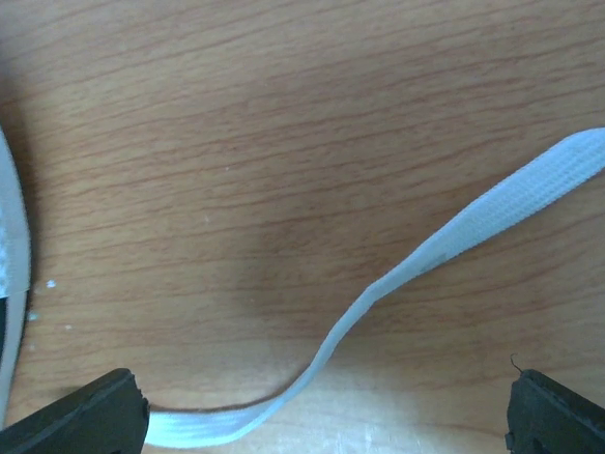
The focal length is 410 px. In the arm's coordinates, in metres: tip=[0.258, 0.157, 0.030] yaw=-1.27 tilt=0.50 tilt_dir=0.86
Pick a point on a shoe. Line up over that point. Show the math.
Shoe: pixel (9, 251)
Going straight down, the gripper lands at: (346, 362)
Gap right in the image: about -0.110 m
Gap up in the image: about 0.031 m
Image right, in the arm's axes = (cos(yaw), sin(yaw)) = (cos(-1.27), sin(-1.27)) = (0.296, -0.955)
Image up, in the arm's axes = (-sin(yaw), cos(yaw)) = (0.955, 0.296)
Move = gap right * image right + gap up * image up = -0.110 * (0.296, -0.955) + 0.031 * (0.955, 0.296) = (-0.003, 0.114) m
Target = tip + move = (0.258, 0.157) + (-0.003, 0.114) = (0.255, 0.271) m
Distance to move = sqrt((-0.003)^2 + 0.114^2) = 0.114 m
Already lined up (within 0.02 m)? 0.114 >= 0.02, so no
